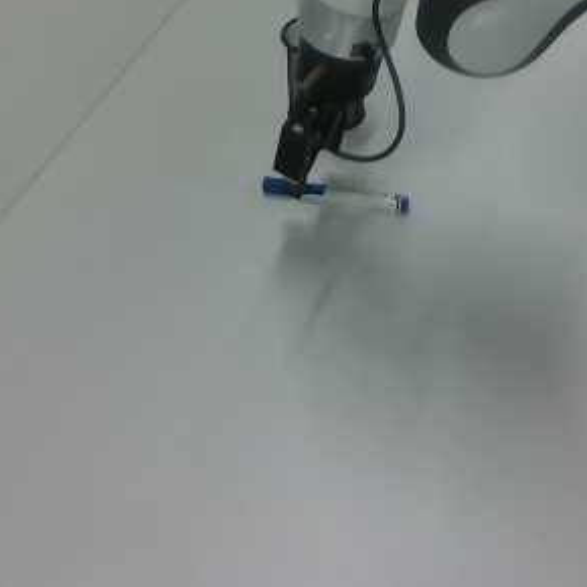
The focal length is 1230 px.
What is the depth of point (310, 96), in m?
1.07
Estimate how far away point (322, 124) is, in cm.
108.8
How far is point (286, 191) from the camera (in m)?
1.14
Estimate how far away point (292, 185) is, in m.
1.13
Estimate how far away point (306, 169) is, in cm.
110.8
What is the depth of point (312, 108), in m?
1.08
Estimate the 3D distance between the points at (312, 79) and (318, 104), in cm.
2.4
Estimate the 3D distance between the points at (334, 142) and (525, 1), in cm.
34.7
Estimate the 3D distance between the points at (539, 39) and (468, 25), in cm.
5.6
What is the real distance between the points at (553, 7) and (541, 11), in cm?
0.9
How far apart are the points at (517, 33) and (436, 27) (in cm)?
5.8
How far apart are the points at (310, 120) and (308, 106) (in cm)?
1.3
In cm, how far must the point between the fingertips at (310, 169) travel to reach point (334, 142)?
3.9
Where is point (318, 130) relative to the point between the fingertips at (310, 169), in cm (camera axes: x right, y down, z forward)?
0.2, -3.4, -8.1
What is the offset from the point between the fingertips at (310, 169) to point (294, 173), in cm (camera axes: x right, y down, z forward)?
-1.9, 0.4, -8.7
